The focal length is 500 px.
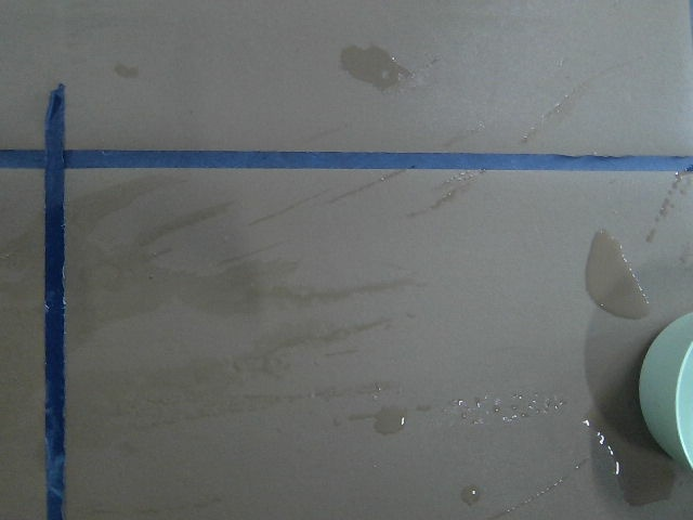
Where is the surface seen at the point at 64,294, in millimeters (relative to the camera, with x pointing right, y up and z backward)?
(-152, -17, -271)

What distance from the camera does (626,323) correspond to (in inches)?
12.38

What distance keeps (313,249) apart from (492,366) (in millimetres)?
128

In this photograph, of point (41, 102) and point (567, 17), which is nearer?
point (41, 102)

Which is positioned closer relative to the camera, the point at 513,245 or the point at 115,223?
the point at 115,223

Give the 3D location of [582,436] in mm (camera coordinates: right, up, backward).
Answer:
(144, -106, -308)

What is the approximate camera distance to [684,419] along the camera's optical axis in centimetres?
31.0

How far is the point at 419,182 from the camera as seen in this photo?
30.0 cm

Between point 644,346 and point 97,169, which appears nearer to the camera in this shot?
point 97,169

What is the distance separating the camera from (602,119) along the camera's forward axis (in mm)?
317

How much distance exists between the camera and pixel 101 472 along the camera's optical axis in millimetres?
270

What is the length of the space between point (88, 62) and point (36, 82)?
0.030 metres

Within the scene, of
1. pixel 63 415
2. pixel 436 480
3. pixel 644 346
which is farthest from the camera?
pixel 644 346

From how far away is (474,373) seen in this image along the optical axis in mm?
300

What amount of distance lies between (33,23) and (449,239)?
26.3cm

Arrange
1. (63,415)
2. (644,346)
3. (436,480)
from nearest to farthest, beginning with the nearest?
1. (63,415)
2. (436,480)
3. (644,346)

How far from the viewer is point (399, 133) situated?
0.982 ft

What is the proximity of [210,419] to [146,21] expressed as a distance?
0.226 m

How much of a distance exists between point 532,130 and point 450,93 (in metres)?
0.056

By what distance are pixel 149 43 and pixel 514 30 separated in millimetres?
218

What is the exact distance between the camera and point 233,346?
282 mm

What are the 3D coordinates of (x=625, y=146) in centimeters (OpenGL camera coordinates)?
(17.6, 7.4, -31.9)

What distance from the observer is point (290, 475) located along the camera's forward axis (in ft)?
0.930
